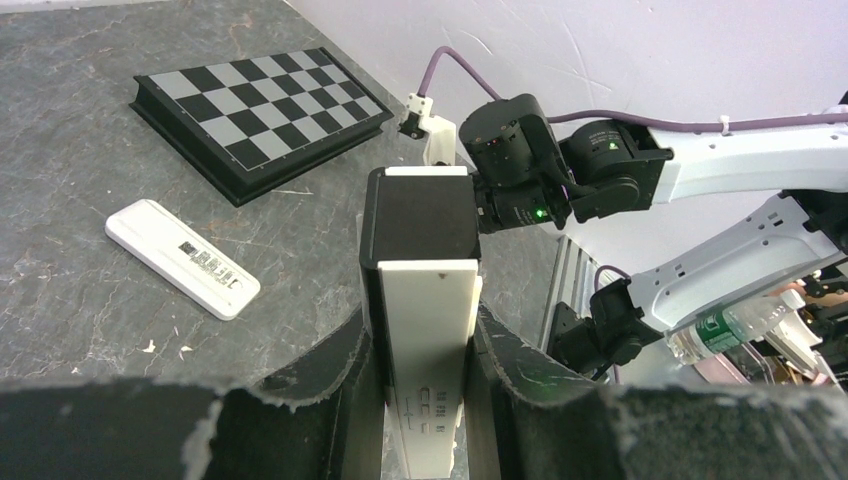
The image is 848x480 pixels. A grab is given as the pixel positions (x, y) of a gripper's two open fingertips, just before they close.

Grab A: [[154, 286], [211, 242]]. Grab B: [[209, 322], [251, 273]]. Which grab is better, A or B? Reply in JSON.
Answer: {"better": "A", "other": "off_balance"}

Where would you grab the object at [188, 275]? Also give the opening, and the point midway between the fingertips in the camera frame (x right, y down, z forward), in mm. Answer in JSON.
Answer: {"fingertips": [[177, 309], [209, 236]], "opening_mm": 82, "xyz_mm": [-211, 26, 384]}

